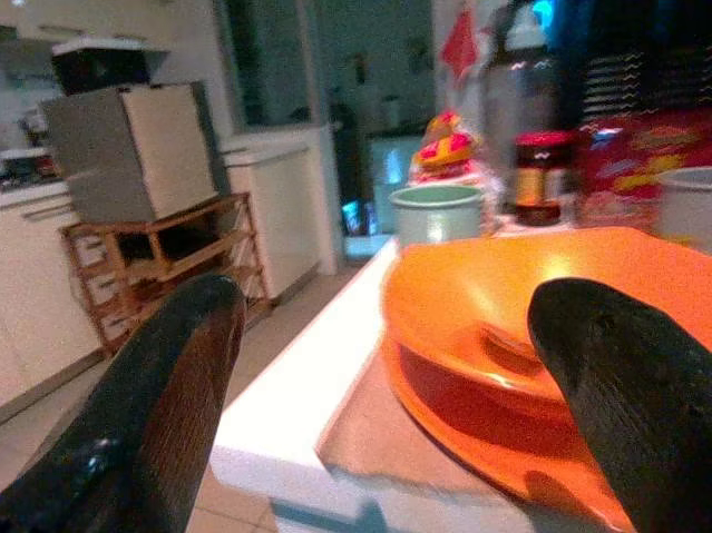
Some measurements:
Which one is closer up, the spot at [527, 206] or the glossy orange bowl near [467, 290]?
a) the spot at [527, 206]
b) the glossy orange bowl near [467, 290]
b
